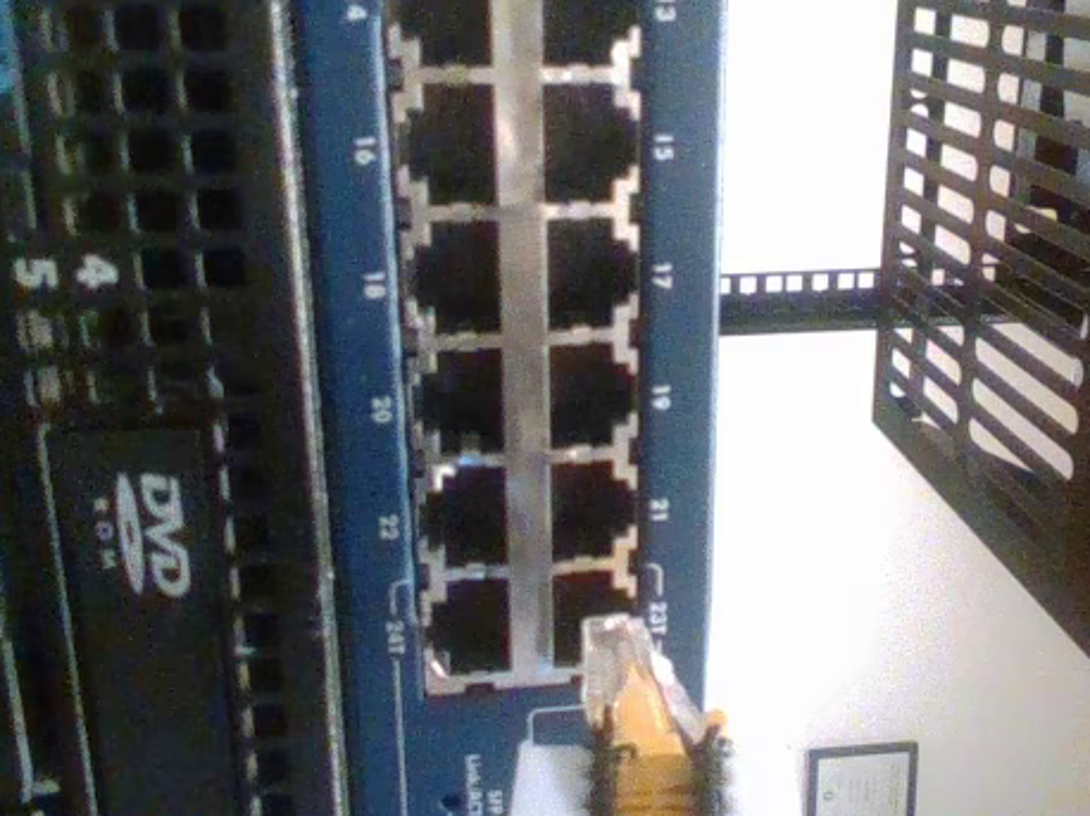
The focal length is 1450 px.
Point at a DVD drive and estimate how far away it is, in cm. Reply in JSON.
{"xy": [155, 614], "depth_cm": 15.1}
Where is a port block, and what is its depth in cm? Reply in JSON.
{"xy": [515, 303], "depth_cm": 15.8}
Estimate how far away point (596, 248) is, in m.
0.158
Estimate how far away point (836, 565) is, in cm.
282.2
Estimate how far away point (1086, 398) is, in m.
0.410
